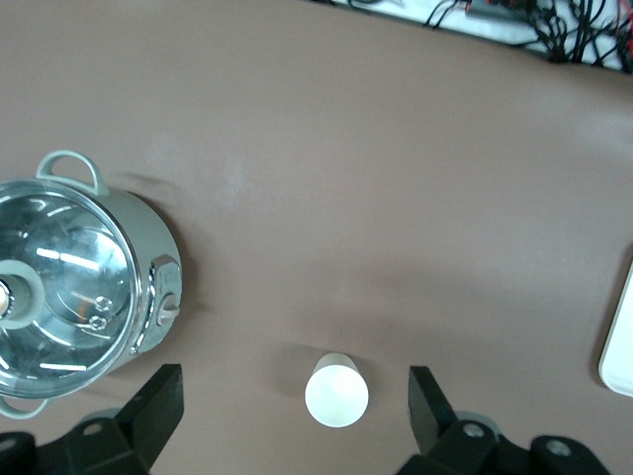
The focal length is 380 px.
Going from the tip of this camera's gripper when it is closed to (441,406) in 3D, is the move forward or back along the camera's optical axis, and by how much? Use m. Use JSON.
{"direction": "back", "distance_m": 0.044}

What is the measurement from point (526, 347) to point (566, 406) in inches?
4.01

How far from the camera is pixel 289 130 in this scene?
539mm

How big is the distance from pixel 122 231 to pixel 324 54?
35.5 centimetres

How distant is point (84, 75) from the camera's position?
1.775 feet

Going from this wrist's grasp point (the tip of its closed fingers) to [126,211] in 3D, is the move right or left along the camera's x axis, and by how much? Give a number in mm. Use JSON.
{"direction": "left", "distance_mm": 216}

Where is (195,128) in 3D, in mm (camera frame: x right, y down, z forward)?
(-176, -161, 541)

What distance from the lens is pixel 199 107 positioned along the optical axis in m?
0.54

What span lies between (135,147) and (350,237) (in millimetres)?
332

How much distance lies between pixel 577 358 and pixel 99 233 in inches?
26.37

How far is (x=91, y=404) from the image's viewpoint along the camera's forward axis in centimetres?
55.7

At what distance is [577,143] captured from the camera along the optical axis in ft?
1.74

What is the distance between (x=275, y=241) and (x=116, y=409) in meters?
0.34

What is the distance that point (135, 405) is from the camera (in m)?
0.12

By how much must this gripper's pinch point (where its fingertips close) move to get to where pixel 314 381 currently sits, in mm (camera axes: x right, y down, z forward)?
(3, 109, 304)

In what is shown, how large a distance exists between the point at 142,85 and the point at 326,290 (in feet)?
1.28

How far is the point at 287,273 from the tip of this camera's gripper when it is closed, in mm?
383

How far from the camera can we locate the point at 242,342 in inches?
21.65

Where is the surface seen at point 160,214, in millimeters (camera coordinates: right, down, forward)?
(-227, -39, 547)

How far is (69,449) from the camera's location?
0.10m

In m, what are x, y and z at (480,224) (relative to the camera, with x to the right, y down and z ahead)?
(0.226, -0.025, 0.537)

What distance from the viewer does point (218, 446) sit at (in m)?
0.56
